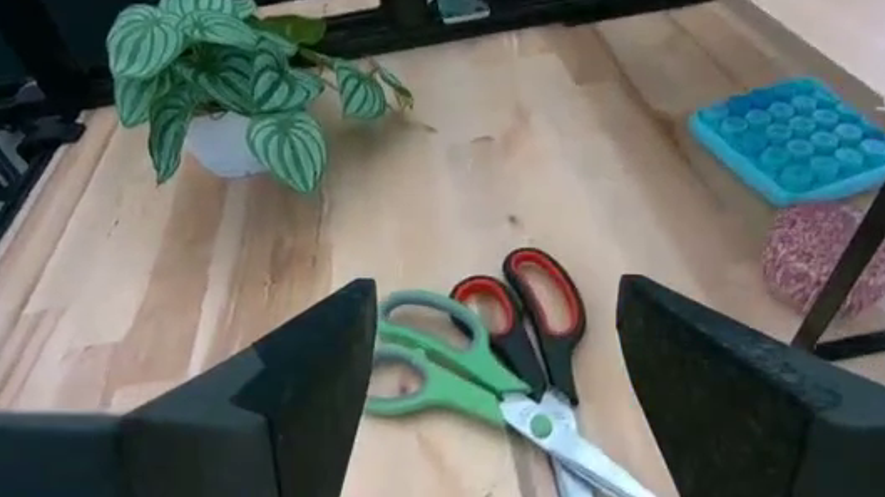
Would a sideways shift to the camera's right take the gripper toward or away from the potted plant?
away from

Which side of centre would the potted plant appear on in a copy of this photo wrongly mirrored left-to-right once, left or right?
right

